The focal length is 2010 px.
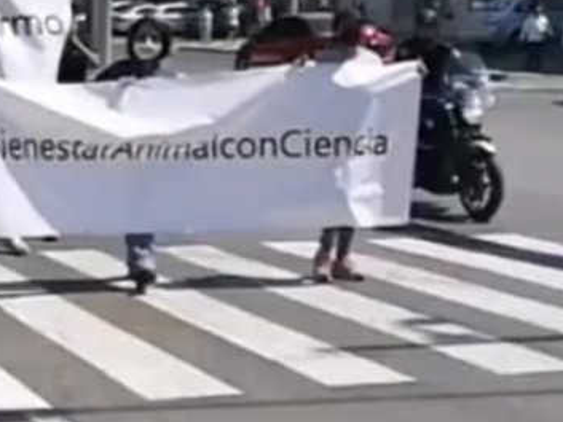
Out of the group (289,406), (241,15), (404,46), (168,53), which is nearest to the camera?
(289,406)

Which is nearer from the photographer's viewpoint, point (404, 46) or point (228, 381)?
point (228, 381)

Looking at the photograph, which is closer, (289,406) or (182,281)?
(289,406)

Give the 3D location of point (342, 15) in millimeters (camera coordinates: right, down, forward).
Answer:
(438, -1416, 14502)

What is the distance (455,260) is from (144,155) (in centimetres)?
279

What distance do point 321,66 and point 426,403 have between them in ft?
15.5

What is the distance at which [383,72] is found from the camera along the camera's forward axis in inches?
541

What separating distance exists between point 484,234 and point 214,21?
53864 millimetres

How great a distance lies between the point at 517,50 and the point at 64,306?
135 ft

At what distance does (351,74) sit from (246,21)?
58123 mm

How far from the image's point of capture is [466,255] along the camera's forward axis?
14916mm

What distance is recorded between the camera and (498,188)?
56.0ft

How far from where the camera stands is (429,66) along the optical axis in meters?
17.2

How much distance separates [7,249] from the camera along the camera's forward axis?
14660 millimetres

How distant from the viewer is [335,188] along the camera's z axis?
1344 cm

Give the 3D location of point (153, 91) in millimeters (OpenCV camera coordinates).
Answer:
(-827, -775, 13016)

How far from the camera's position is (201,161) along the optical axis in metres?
13.2

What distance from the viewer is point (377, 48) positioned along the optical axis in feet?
49.2

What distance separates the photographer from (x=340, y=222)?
13424 millimetres

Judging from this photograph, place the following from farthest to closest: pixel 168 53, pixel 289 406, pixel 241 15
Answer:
pixel 241 15
pixel 168 53
pixel 289 406

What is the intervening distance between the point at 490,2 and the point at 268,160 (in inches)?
1846

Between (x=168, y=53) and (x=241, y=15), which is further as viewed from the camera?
(x=241, y=15)

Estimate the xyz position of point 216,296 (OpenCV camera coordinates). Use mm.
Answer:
(-410, 539, 12653)
